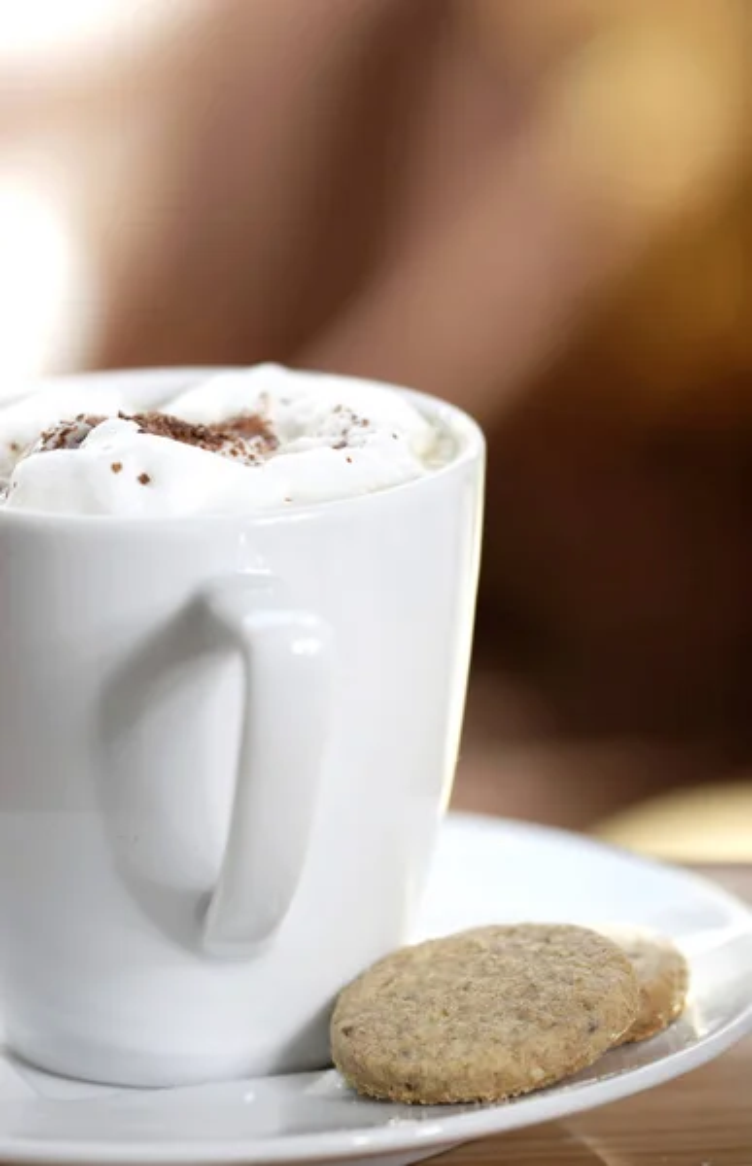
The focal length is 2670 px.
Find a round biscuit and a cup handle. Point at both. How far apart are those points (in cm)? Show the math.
Round biscuit: pixel (482, 1013), depth ≈ 47.9 cm
Cup handle: pixel (271, 758), depth ≈ 45.6 cm
Difference across the image ≈ 6.0 cm
Depth difference = 47.9 − 45.6 = 2.3 cm
Total distance = √(difference across the image² + depth difference²) = √(6.0² + 2.3²) = 6.4 cm
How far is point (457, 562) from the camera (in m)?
0.511
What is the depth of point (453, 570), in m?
0.510
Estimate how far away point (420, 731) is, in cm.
51.2
